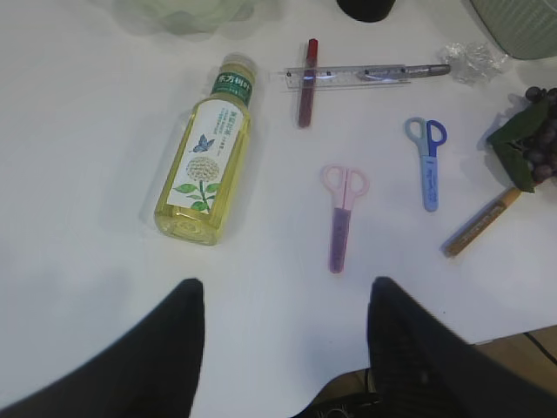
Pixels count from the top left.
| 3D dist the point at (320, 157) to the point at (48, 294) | 0.30 m |
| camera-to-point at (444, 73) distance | 0.57 m |
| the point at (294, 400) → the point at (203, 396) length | 0.08 m |
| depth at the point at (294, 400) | 0.38 m |
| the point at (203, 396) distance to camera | 0.36 m |
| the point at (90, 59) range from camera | 0.48 m |
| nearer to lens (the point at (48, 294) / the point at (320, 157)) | the point at (48, 294) |
